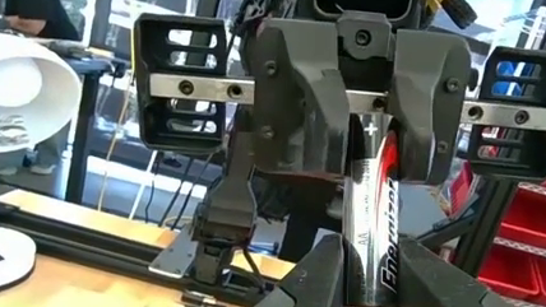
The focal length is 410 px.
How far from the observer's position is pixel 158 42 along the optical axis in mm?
178

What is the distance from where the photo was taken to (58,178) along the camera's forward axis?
278.0 centimetres

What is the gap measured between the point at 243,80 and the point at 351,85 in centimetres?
4.5

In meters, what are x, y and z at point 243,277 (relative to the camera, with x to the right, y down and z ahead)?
(-0.046, 0.196, 0.650)

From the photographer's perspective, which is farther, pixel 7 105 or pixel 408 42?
pixel 7 105

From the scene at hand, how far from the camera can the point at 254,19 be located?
517 mm

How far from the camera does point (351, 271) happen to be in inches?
3.65

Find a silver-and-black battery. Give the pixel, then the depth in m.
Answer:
(369, 231), 0.095 m

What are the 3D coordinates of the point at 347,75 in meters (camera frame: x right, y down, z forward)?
(0.032, -0.033, 0.175)

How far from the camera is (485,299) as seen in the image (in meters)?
0.063

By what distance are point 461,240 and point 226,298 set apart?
35.4 centimetres

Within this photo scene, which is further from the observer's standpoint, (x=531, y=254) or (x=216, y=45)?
(x=531, y=254)

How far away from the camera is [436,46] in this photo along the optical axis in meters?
0.151

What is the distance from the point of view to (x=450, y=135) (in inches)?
6.16

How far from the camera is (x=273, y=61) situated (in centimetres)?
15.7

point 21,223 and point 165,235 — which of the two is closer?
point 21,223

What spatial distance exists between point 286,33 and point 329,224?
86.6 centimetres

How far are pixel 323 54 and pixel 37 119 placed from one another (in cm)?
44.6
